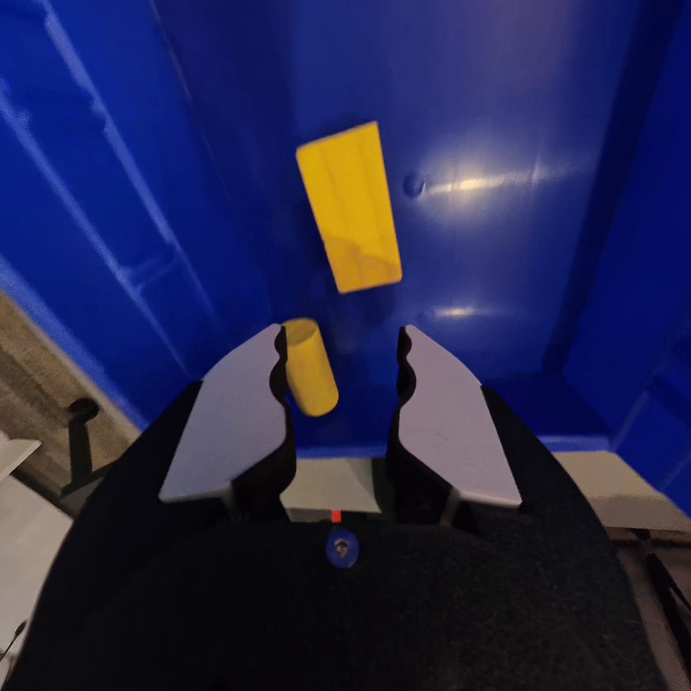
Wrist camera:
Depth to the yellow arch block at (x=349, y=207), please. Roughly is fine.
12 centimetres
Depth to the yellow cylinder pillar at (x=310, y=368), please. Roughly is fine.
17 centimetres
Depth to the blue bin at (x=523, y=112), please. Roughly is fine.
12 centimetres
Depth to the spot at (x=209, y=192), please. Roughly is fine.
14 centimetres
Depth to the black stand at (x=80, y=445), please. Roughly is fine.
126 centimetres
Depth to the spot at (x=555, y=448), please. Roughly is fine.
17 centimetres
